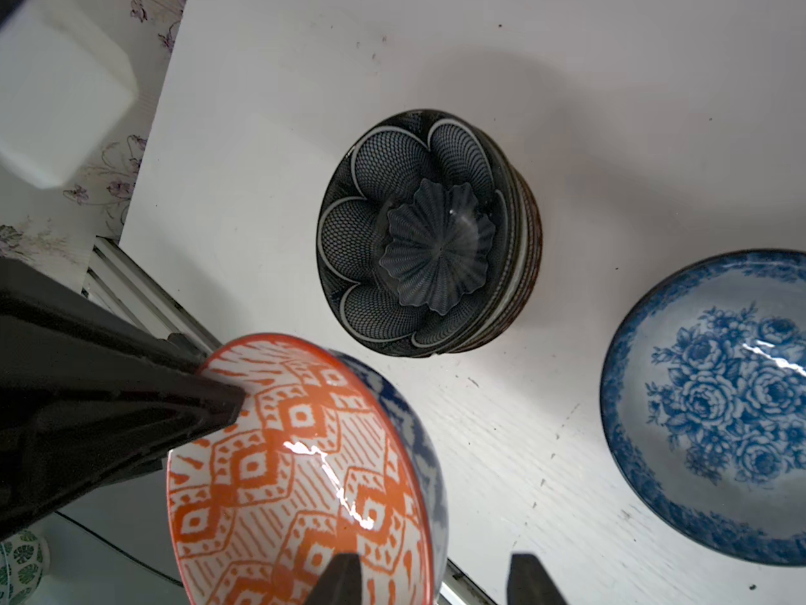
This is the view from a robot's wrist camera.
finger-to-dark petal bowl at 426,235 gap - 19.3 centimeters
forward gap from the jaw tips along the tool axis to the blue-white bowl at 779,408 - 11.4 centimeters
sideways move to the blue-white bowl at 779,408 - right 17.4 centimeters
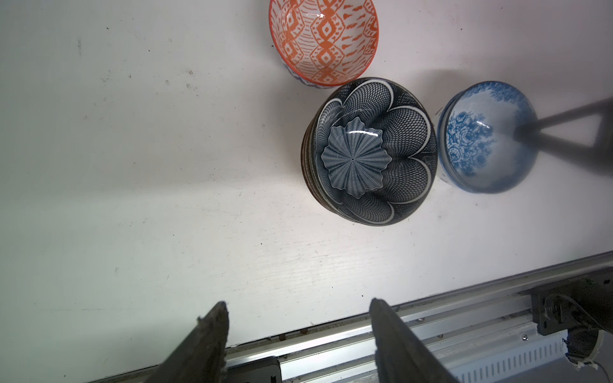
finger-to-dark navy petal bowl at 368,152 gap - 16.6 centimeters
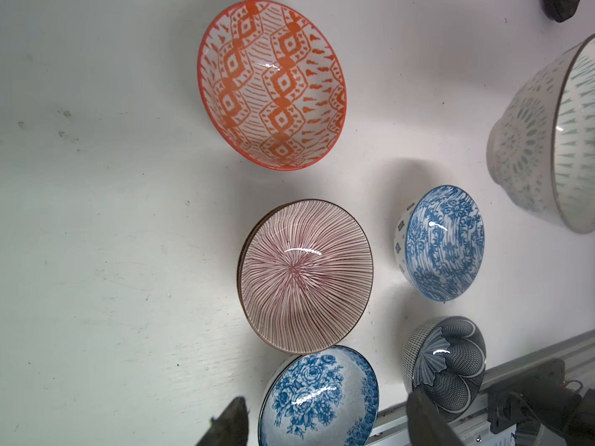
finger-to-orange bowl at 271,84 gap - 25.9 centimeters
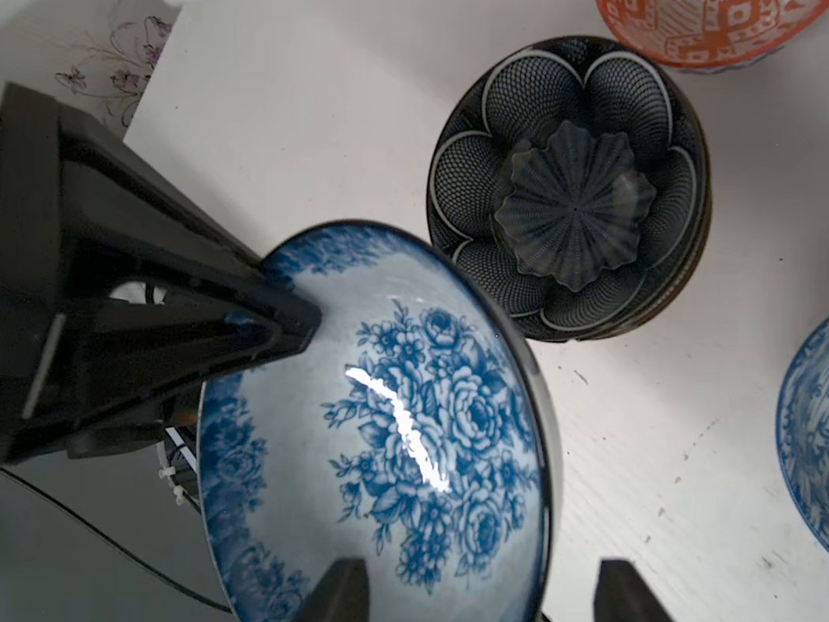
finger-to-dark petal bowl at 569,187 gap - 18.9 centimeters
